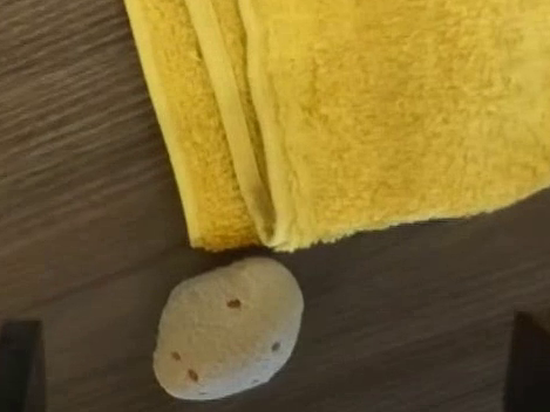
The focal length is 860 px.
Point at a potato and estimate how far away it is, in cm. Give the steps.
Pixel: (228, 330)
Opposite edges: (153, 358), (304, 303)
Span in pixels = √((304 - 153)² + (358 - 303)²) = 161 px
Physical span ≈ 5.5 cm
Depth = focal length · physical span / span in pixels = 860 · 5.5 / 161 = 29.4 cm
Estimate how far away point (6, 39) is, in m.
0.267
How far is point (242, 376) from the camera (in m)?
0.297
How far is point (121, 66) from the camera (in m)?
0.271
